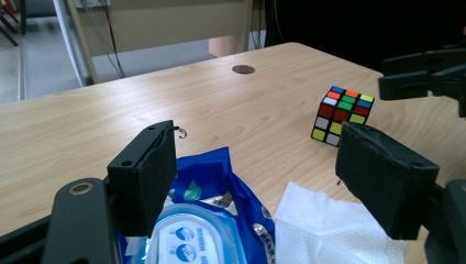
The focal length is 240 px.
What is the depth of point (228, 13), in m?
1.776
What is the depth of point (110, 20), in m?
1.356
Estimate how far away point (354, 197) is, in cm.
24.7
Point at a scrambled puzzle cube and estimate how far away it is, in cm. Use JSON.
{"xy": [345, 105], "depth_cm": 28.7}
